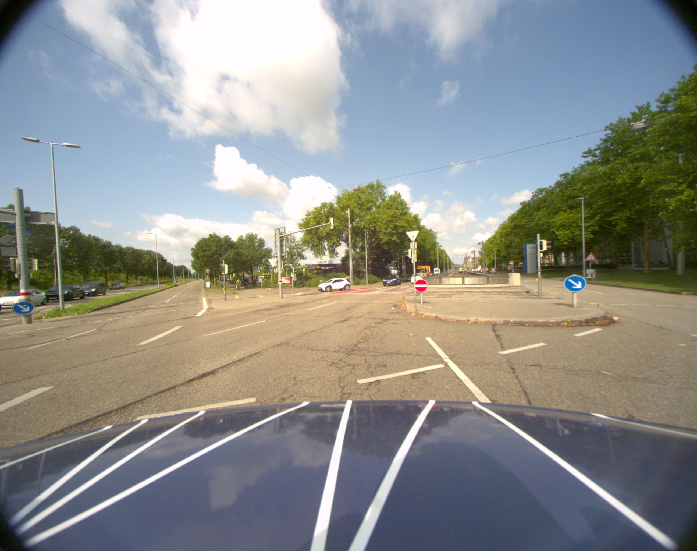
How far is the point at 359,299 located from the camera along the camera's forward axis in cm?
1796

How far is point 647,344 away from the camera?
5.75 meters

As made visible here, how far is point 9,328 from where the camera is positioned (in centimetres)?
1140

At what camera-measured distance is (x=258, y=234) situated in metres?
44.1

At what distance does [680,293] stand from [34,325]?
114 feet

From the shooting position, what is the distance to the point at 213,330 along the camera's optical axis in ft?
29.8

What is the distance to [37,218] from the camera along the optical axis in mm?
11782

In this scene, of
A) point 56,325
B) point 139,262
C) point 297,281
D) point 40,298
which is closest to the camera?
point 56,325

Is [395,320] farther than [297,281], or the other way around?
[297,281]

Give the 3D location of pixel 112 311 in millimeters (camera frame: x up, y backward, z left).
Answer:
(-2207, -16335, 15857)

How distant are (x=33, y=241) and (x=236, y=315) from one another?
4163cm

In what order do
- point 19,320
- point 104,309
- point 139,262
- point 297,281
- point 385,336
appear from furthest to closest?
point 139,262, point 297,281, point 104,309, point 19,320, point 385,336

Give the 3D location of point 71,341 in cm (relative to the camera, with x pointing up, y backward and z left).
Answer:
(-215, -835, 949)

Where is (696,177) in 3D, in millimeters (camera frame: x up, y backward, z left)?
(6418, -15657, -22191)

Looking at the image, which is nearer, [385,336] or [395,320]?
[385,336]

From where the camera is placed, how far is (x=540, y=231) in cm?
4767

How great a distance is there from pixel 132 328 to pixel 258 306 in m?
6.86

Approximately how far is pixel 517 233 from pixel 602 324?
6545 centimetres

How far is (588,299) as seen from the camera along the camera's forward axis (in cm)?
1391

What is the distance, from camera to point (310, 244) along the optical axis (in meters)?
42.0

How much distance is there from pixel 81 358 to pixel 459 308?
12.6 meters

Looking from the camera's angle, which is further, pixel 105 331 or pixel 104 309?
pixel 104 309

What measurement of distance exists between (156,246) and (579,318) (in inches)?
2211
